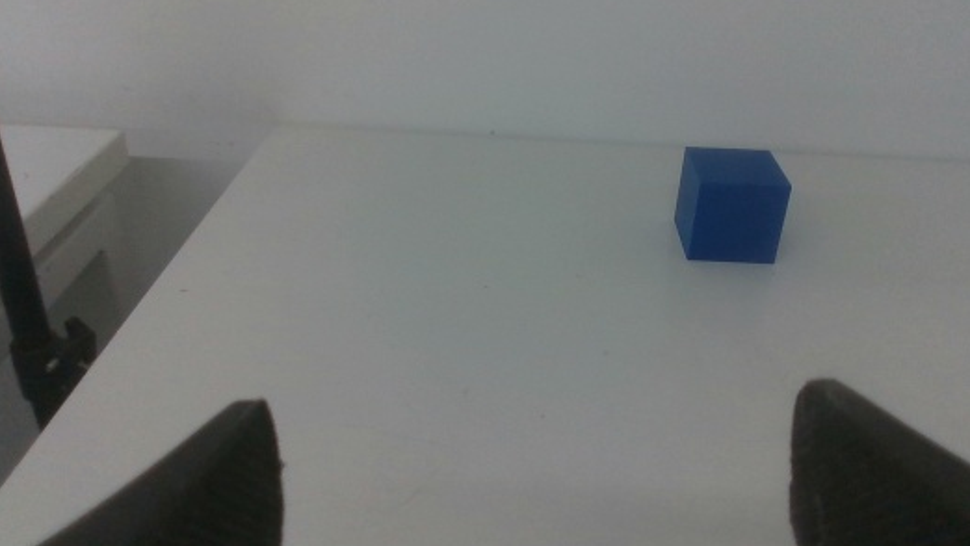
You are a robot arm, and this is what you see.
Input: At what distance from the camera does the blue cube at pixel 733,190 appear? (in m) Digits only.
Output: 0.462
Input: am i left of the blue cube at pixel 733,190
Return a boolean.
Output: True
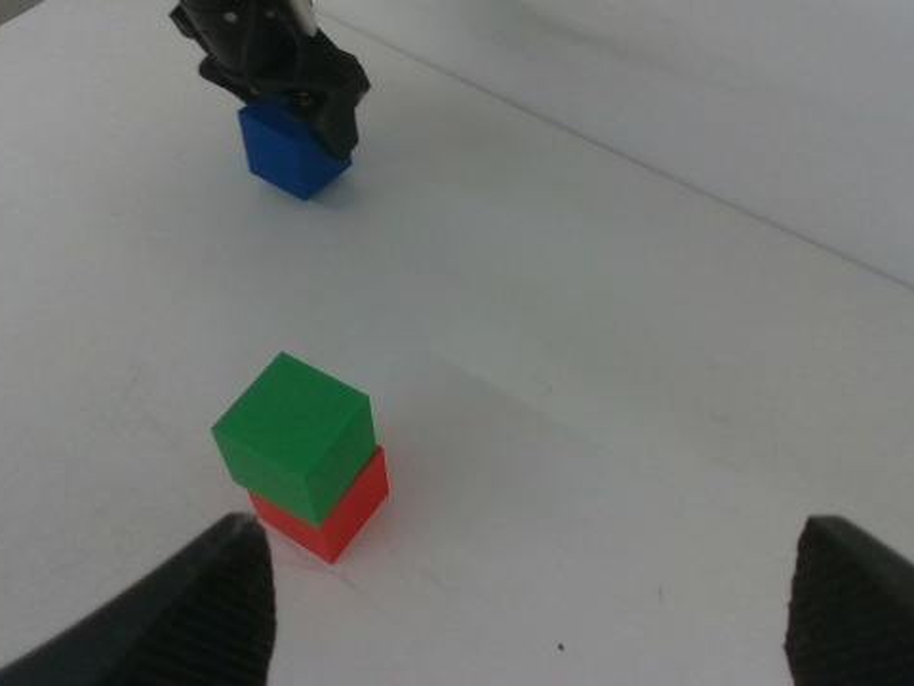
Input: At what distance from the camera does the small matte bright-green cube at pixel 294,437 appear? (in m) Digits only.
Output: 0.385
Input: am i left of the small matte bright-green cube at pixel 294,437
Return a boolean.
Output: False
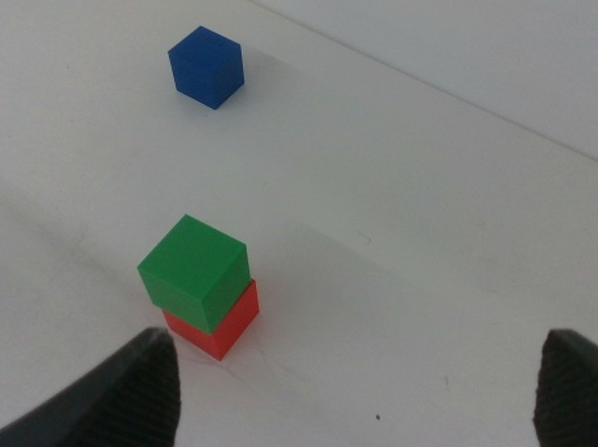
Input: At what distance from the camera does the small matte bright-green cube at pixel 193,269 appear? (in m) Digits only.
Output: 0.388
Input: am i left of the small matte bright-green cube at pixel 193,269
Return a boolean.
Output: False
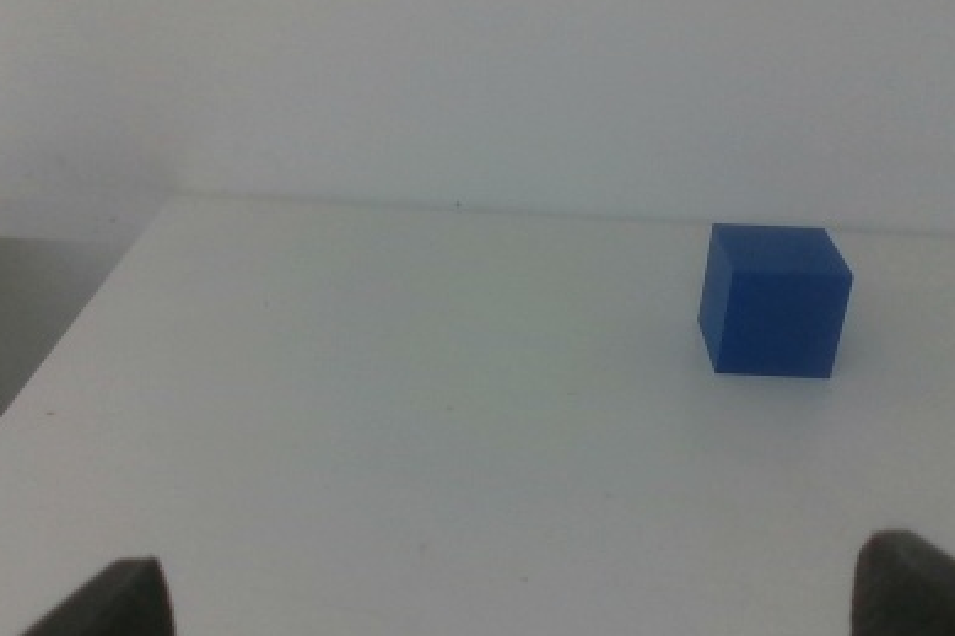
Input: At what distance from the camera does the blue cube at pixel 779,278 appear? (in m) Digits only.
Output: 0.462
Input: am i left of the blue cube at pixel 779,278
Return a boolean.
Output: True
